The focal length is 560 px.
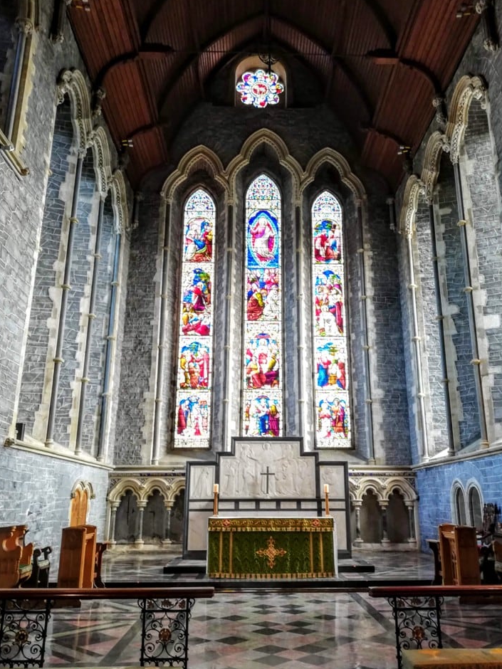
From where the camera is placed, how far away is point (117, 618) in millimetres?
5296

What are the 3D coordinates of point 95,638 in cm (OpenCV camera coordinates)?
(-124, 243, 451)

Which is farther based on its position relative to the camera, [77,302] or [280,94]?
[280,94]

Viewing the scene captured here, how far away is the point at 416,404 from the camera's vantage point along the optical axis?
11.3 m

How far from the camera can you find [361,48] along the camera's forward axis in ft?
38.8

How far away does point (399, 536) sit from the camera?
11.1 m

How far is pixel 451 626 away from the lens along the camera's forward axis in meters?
4.81

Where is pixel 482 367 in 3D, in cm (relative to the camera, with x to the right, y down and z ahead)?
(354, 51, 858)

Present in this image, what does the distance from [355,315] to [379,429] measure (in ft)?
8.62

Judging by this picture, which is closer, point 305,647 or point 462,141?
point 305,647

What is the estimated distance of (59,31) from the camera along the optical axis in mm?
8069

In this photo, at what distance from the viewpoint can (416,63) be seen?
1001 cm

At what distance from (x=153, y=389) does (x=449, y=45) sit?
8.43 m

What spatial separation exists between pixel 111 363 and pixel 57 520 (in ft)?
12.7

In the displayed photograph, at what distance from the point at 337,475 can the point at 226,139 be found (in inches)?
334

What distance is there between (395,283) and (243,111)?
570cm

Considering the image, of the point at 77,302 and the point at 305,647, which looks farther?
the point at 77,302

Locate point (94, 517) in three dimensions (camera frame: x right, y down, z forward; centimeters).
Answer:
(-287, 336, 1036)

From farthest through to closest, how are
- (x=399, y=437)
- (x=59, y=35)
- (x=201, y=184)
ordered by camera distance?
1. (x=201, y=184)
2. (x=399, y=437)
3. (x=59, y=35)

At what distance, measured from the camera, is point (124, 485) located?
36.9ft

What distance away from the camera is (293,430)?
11880 millimetres

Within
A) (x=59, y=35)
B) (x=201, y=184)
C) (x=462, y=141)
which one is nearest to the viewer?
(x=59, y=35)

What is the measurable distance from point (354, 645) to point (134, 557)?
6.49 meters
